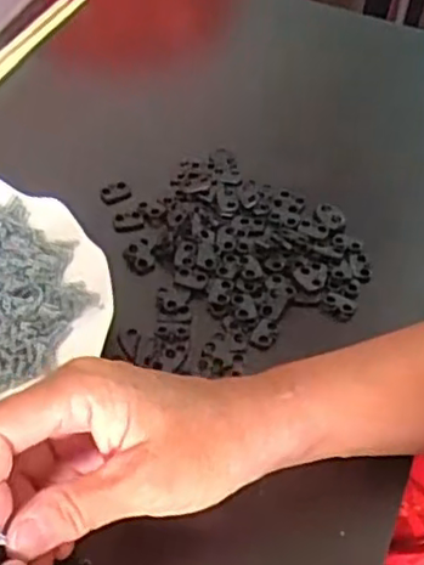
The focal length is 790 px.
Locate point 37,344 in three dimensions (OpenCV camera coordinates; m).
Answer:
(-0.086, 0.031, 0.388)

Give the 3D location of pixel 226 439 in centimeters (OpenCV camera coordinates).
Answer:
(0.6, 6.2, 31.1)

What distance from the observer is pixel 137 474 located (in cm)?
29.4

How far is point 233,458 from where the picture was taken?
0.312 meters

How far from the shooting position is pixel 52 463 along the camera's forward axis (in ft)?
1.083

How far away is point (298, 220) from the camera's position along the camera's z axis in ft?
1.548

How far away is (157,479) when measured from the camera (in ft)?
0.974

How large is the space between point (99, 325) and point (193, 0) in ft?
1.179

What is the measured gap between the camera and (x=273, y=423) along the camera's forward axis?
31.9cm

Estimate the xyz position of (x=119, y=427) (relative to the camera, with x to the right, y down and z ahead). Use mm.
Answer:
(-35, 55, 301)

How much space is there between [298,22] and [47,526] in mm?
469

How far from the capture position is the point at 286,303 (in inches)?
17.05

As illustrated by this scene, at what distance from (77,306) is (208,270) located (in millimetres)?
80

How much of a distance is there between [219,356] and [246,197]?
0.116 metres

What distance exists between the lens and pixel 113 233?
463 millimetres

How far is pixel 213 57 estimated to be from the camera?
2.163 ft

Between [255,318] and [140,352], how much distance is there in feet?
0.213

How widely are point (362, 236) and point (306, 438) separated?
17.6 centimetres
